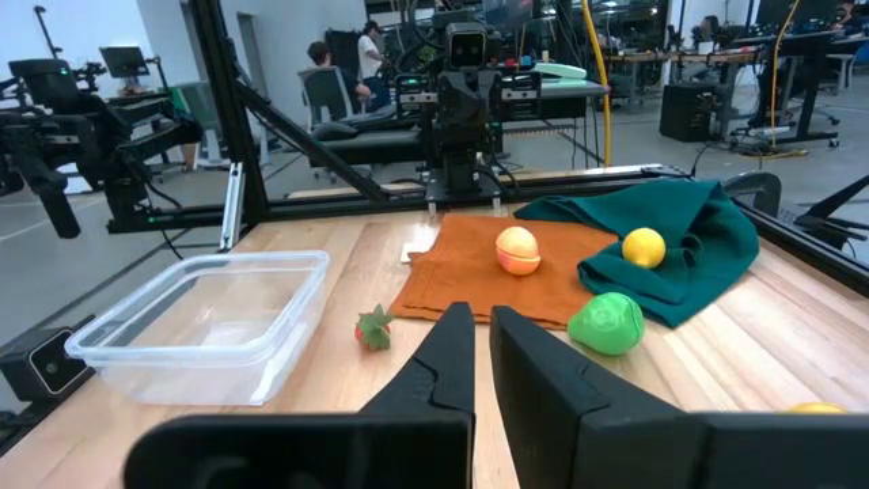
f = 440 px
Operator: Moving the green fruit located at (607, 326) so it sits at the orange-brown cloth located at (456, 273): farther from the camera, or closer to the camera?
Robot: farther
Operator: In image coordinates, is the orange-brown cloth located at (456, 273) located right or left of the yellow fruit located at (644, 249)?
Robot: left
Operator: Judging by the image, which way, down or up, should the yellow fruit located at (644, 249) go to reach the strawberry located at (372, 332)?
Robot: down
